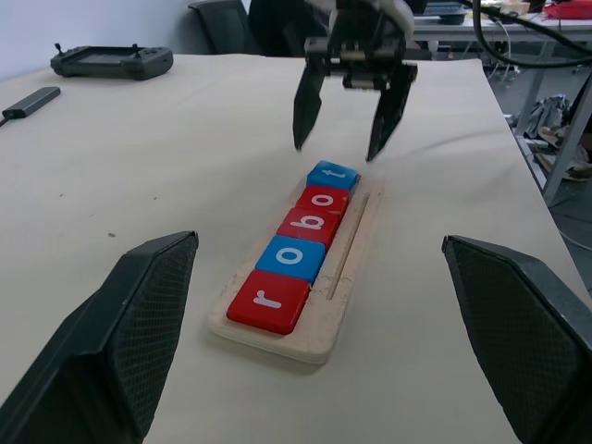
more distant of the spot at pixel (281, 279) / the spot at pixel (320, 396)	The spot at pixel (281, 279)
the wooden tray camera depth	6.8 inches
